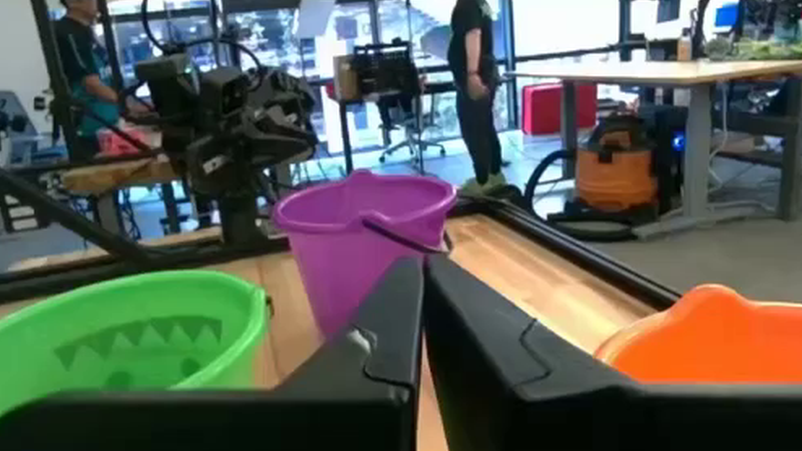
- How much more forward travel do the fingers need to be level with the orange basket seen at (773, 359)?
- approx. 9.3 cm
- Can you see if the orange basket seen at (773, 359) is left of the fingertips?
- no
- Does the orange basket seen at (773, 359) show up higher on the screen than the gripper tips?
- no
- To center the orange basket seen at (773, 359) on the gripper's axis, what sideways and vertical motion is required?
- right: 16.0 cm, then down: 9.3 cm
